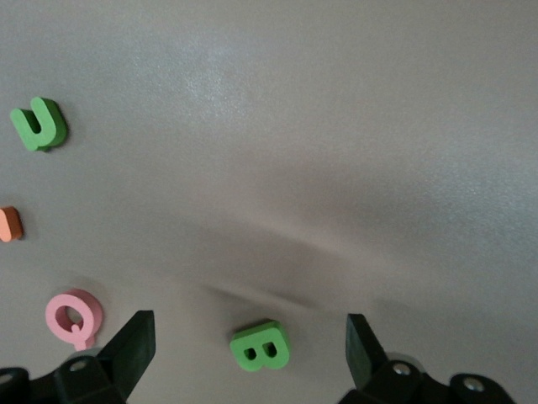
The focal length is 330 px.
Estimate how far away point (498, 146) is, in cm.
15.3
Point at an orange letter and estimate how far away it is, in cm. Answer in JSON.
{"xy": [8, 223], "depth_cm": 18.9}
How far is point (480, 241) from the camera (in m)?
0.162
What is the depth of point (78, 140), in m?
0.181
